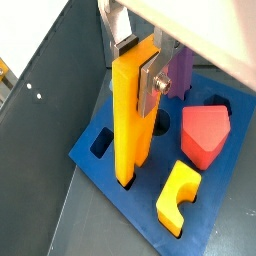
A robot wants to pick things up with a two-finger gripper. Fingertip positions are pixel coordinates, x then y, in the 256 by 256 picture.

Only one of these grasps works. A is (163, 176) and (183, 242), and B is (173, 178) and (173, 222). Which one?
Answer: A

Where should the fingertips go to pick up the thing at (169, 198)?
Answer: [[158, 186], [189, 212]]

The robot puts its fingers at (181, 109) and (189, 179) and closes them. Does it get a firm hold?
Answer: No

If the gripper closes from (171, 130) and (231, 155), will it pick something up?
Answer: Yes

